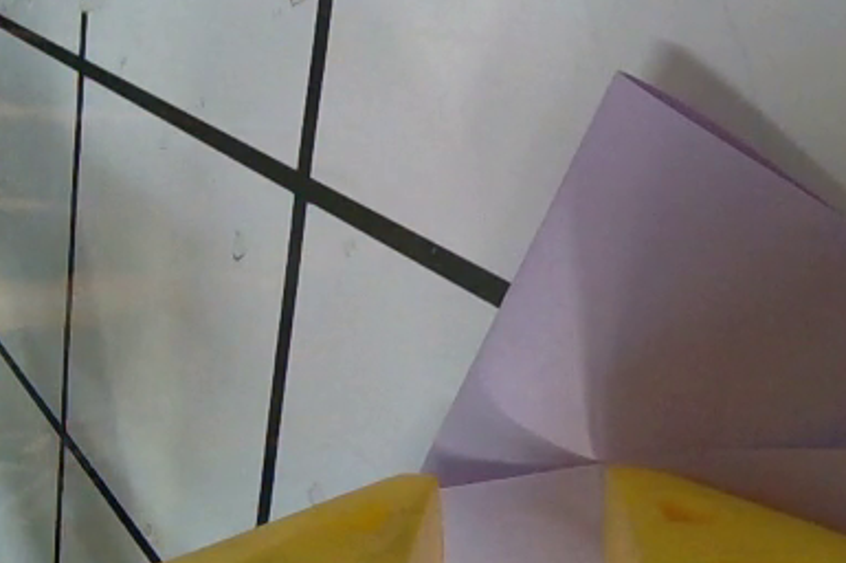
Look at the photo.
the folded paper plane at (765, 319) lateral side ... right
